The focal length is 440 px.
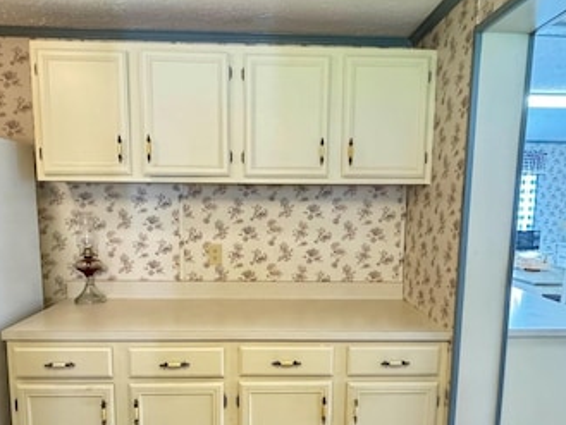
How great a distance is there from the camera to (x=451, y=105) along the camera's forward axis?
78.3 inches

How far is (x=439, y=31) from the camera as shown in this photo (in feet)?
7.08

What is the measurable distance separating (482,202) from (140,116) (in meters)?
1.53

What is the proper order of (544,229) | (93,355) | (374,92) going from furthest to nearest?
(544,229), (374,92), (93,355)

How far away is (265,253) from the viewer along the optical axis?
97.3 inches

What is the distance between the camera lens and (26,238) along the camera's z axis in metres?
2.14

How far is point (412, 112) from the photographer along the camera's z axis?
2.18 metres

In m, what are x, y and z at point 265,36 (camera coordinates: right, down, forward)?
(-0.09, -0.88, 2.38)

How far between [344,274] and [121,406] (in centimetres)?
134

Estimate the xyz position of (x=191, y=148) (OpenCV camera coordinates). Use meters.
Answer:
(-0.43, -0.28, 2.11)

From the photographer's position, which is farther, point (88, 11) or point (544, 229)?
point (544, 229)

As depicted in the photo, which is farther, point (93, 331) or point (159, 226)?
point (159, 226)

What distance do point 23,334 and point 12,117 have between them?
46.6 inches

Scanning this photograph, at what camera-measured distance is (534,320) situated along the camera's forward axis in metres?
2.05

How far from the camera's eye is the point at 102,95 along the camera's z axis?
2065 mm

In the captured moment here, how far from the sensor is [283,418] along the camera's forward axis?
1.88m

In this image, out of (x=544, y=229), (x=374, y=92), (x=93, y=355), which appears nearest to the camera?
(x=93, y=355)

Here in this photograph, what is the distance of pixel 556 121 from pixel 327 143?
4.48 meters

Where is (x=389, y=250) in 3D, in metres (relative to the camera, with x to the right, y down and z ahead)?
(0.61, 0.23, 2.52)

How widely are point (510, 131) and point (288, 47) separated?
3.38 feet

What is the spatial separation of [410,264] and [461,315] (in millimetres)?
633

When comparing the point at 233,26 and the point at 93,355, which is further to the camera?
the point at 233,26

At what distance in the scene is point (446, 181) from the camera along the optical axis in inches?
79.0
